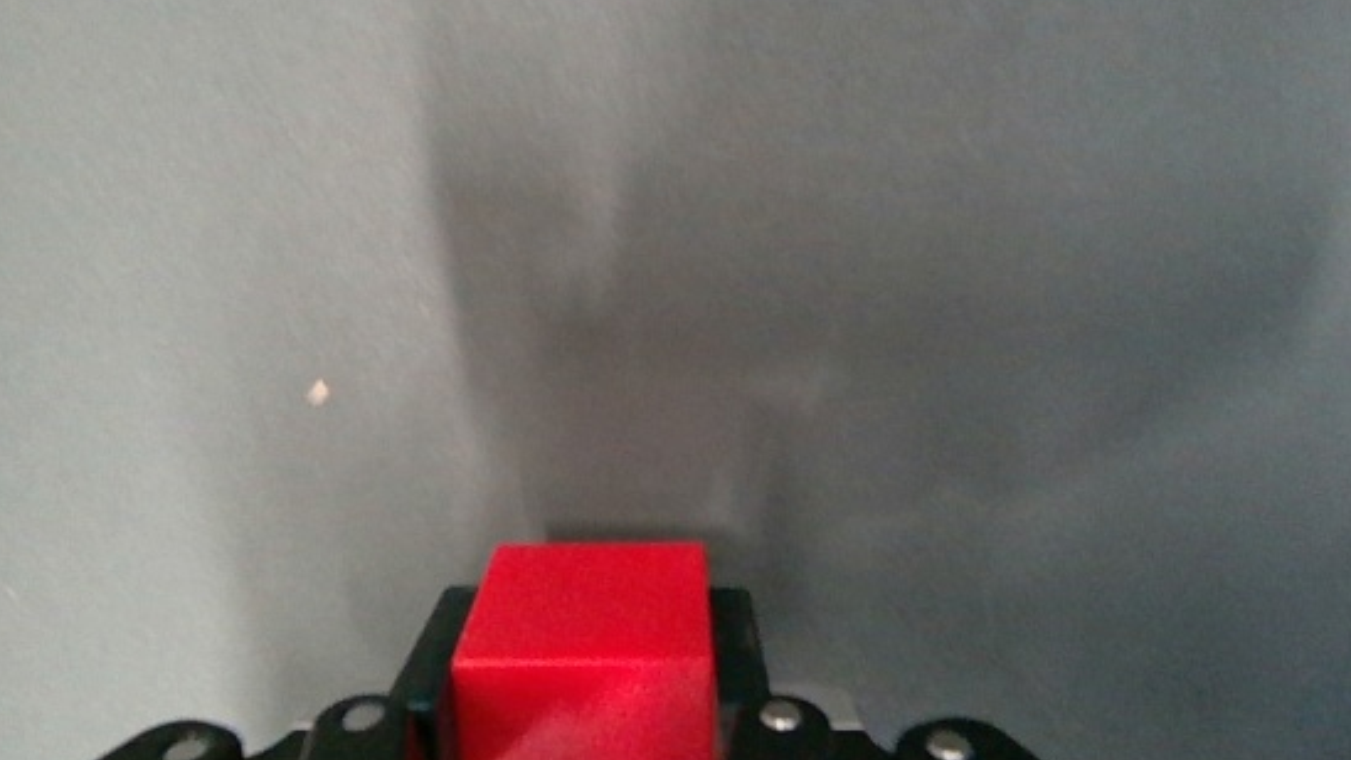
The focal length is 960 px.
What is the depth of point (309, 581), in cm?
18.8
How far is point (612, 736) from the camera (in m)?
0.12
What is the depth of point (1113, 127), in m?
0.14
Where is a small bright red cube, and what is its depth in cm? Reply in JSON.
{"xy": [583, 704], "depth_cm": 12.3}
